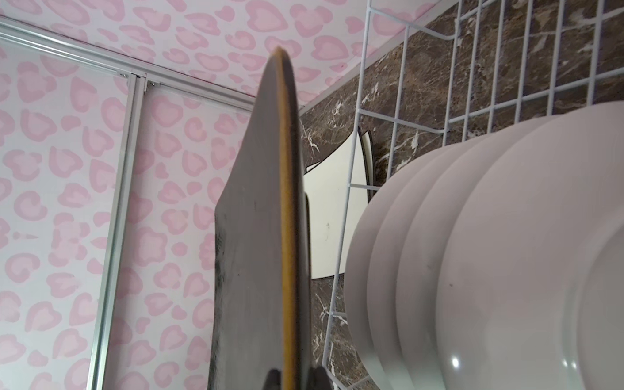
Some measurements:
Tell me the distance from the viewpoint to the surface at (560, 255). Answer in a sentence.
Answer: The camera sees the surface at (560, 255) at a depth of 127 mm.
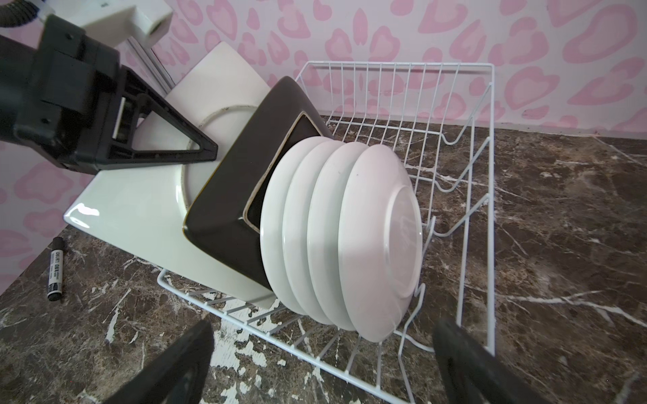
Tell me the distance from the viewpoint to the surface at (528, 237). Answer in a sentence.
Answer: The camera sees the surface at (528, 237) at a depth of 324 mm.
